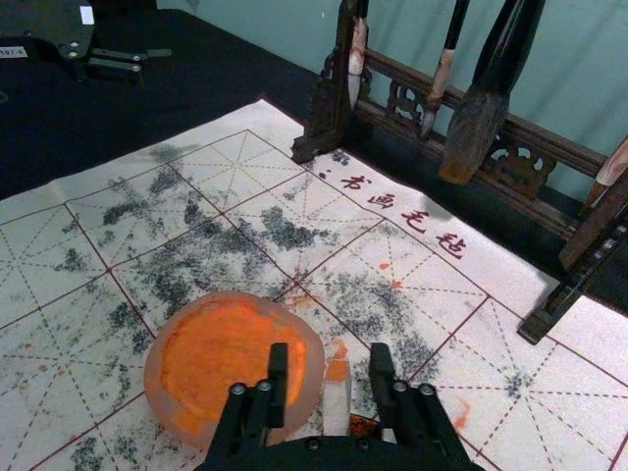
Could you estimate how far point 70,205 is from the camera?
33.4 cm
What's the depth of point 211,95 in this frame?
48.4 cm
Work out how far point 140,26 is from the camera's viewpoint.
66.0 cm
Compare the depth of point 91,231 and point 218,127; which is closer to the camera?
Point 91,231
